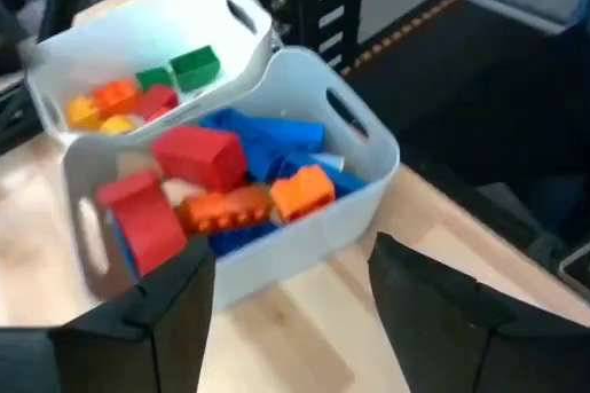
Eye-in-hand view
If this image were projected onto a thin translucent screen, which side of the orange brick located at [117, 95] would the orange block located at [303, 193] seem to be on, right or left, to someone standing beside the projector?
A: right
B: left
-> A: right
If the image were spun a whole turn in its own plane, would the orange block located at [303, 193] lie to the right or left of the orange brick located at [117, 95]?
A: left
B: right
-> B: right
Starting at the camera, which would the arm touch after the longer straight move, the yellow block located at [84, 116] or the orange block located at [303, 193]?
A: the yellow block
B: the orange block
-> A: the yellow block
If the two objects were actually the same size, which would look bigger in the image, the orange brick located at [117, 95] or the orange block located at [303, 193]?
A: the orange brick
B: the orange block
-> B: the orange block
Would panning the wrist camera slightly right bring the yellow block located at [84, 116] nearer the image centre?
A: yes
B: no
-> B: no
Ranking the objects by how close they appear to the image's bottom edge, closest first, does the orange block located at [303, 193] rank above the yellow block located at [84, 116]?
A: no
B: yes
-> B: yes
